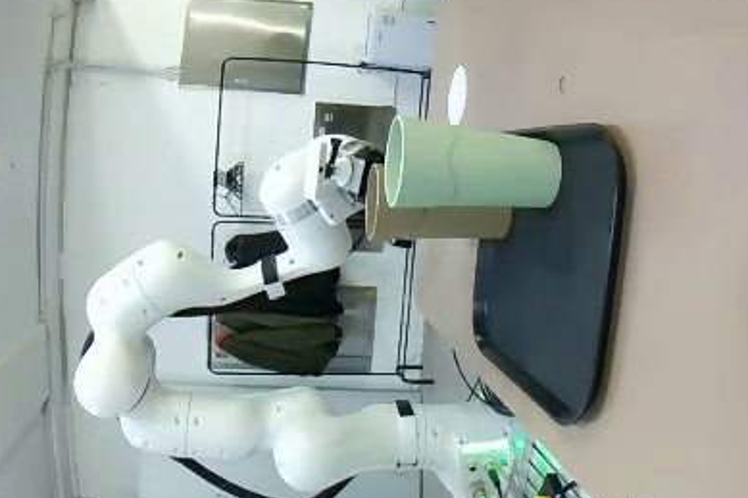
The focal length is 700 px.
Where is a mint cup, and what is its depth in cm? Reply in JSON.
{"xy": [439, 164], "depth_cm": 60.5}
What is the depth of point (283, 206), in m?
0.987
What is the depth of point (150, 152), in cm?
376.4
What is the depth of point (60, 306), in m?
3.829
